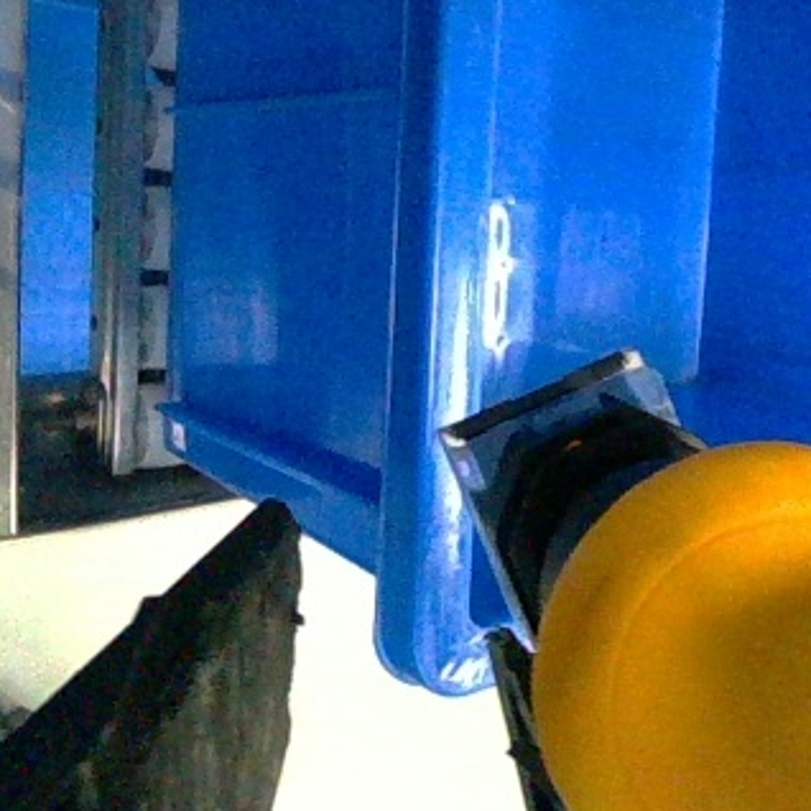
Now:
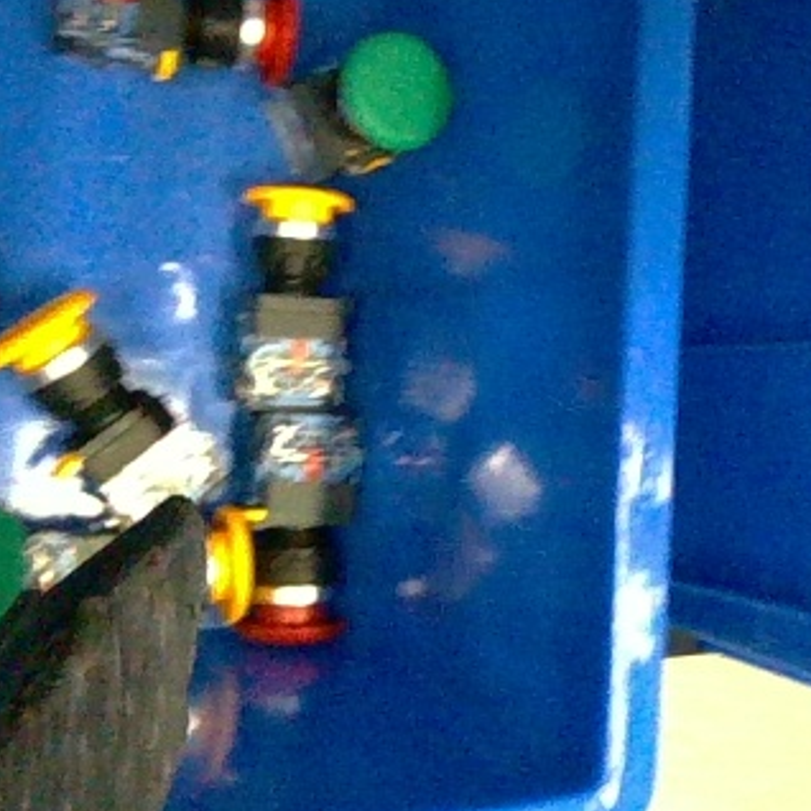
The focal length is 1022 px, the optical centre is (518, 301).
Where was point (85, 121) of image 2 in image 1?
out of view
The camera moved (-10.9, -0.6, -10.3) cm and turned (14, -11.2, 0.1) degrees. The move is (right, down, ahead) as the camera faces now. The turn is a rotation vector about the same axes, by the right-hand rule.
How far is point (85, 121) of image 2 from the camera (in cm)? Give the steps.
Match in image 1: out of view, so can't triangulate
Estimated depth ~ 33.5 cm
